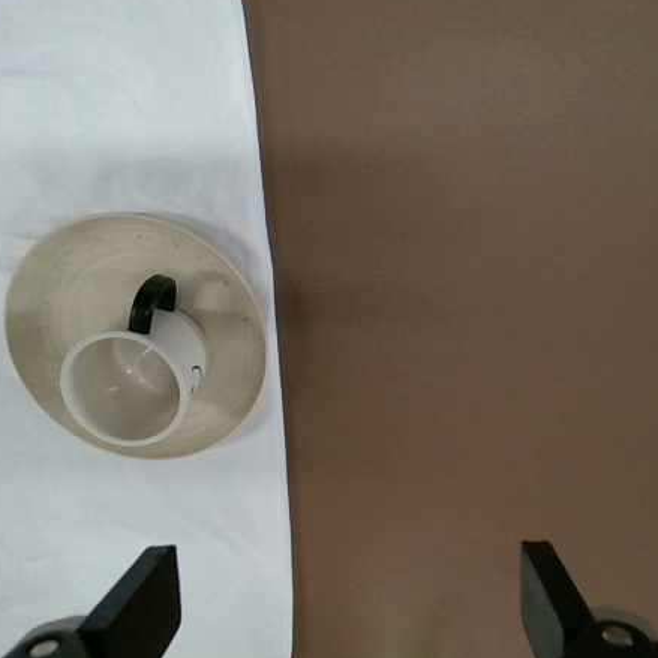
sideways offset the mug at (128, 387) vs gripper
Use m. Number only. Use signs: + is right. -0.222
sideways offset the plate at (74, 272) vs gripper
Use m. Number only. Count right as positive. -0.257
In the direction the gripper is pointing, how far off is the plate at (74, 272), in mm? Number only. 347
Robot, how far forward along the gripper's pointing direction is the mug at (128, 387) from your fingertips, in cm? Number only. 36.2
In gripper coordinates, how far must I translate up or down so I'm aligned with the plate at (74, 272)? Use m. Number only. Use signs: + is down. -0.081
